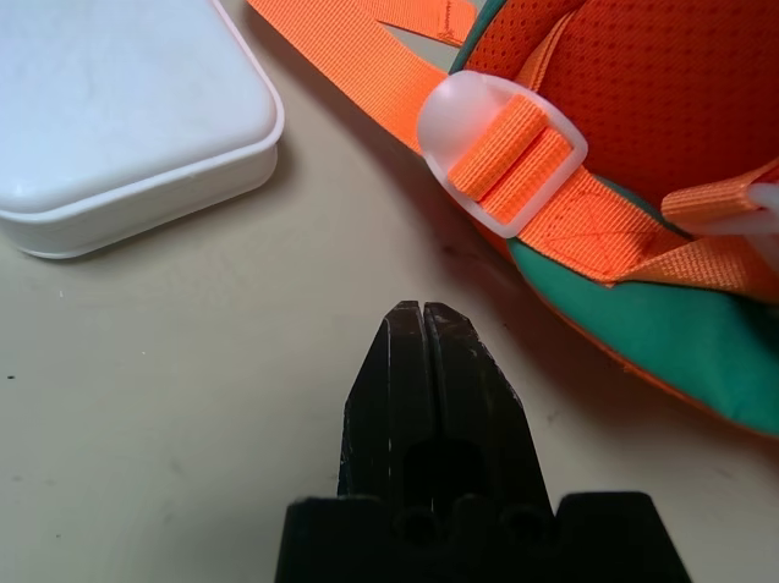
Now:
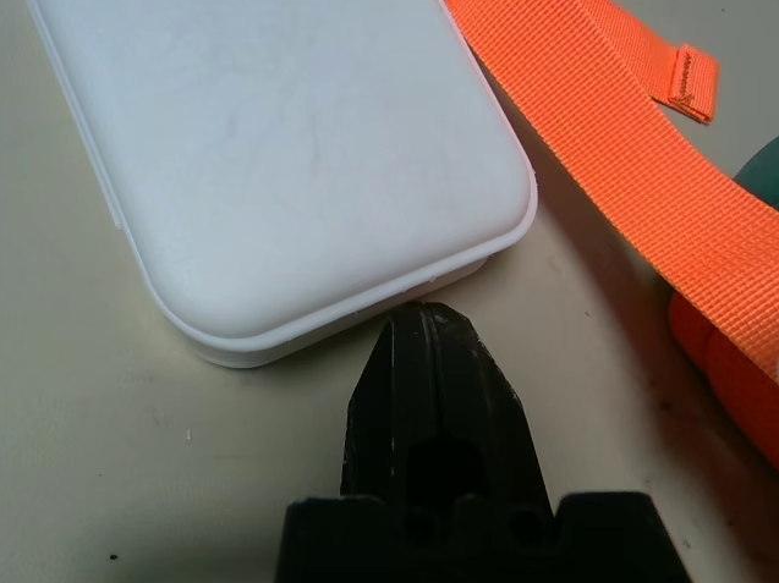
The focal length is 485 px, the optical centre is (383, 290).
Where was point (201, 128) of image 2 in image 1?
[19, 55]
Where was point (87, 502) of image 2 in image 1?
out of view
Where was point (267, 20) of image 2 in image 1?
out of view
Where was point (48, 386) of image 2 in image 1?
out of view
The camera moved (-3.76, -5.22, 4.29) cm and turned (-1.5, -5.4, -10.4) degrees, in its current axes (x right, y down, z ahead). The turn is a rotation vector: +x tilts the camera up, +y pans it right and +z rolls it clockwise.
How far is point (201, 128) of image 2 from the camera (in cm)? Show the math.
In image 1: (19, 55)
Lens distortion: small
Corrected for the turn = (19, 55) rotated by (1.5, 5.4, 10.4) degrees = (127, -2)
Disparity in y = -2 - 128 = -130 px
Pixels from centre = -2 - 290 = -292 px
Depth = (focal length * move down - pixels from centre * move ahead) / disparity = (485 * (-5.22) - (-292) * 4.29) / (-130) = (-2531.7 - (-1252.68)) / (-130) = -1279.02 / (-130) = 9.8 cm
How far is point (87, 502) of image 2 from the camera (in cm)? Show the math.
In image 1: out of view, so can't triangulate
Depth ≈ 8.9 cm
